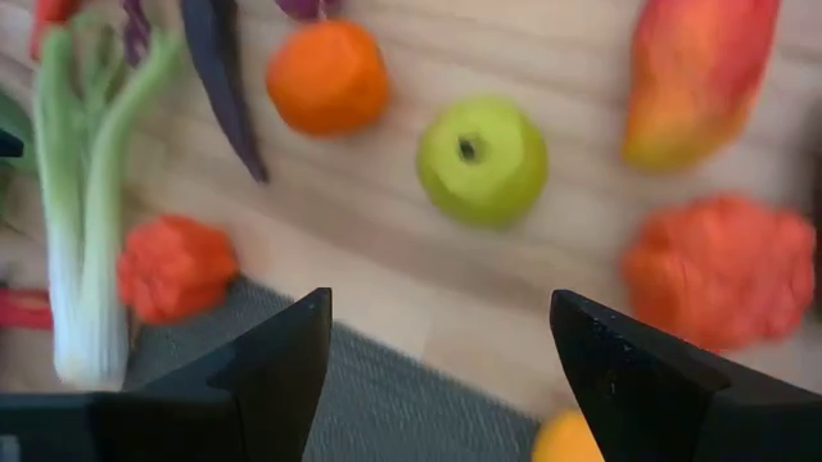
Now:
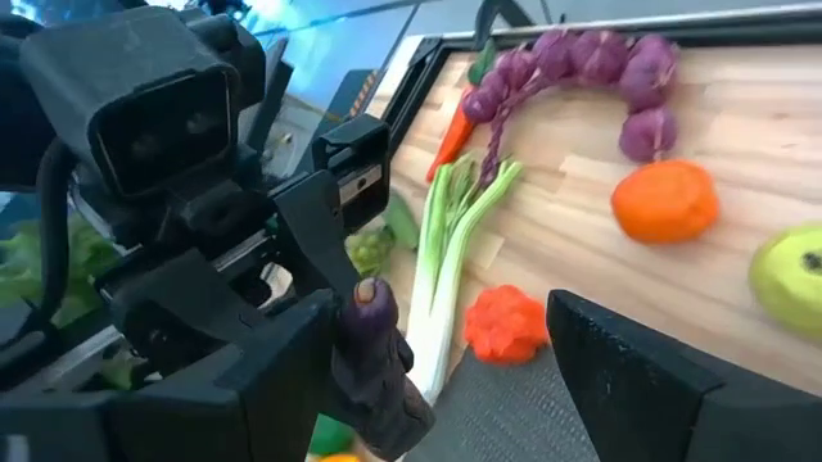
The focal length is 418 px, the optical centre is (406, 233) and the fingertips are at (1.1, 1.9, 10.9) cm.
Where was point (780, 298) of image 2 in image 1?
[442, 193]
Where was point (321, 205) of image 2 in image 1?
out of view
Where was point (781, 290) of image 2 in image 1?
[440, 184]
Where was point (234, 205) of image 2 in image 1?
out of view
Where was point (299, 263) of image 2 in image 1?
out of view
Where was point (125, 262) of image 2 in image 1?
out of view
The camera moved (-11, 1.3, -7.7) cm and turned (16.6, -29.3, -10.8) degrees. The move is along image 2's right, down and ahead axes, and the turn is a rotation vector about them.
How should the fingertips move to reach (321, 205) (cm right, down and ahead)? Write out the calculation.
In image 1: out of view, so can't triangulate
Estimated depth ~ 16.2 cm
Right of the camera = (x - centre x) * depth / focal length = (321 - 406) * 16.2 / 418 = -3.3 cm
Down from the camera = (y - centre y) * depth / focal length = (205 - 233) * 16.2 / 418 = -1.1 cm
Offset = (right, down, depth) - fingertips = (-3.3, -1.1, 16.2) - (1.1, 1.9, 10.9) = (-4.4, -3.0, 5.3) cm
Is that point where the fingertips would close? no
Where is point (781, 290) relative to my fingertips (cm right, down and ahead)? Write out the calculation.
In image 1: (440, 184)
Lens distortion: small
Without the rotation = (440, 184) rotated by (-16.6, 29.3, 10.8) degrees = (688, 344)
Shift in x = 688 - 781 = -93 px
Pixels from centre = 688 - 406 = 282 px
Depth = (focal length * move right - pixels from centre * move ahead) / shift = (418 * (-11) - 282 * (-7.7)) / (-93) = (-4598 - (-2171.4)) / (-93) = -2426.6 / (-93) = 26.1 cm
Right of the camera ~ 23.7 cm
Down from the camera ~ 3.6 cm
Offset = (right, down, depth) - fingertips = (23.7, 3.6, 26.1) - (1.1, 1.9, 10.9) = (22.6, 1.7, 15.2) cm
Is that point where the fingertips would close? no
